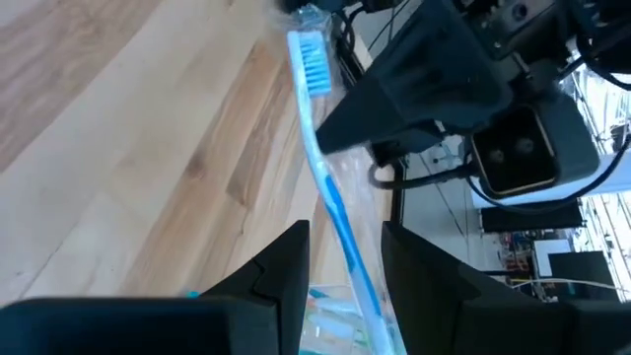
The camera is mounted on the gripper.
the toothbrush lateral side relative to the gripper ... left
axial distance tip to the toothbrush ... 7 cm
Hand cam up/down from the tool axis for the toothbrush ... up
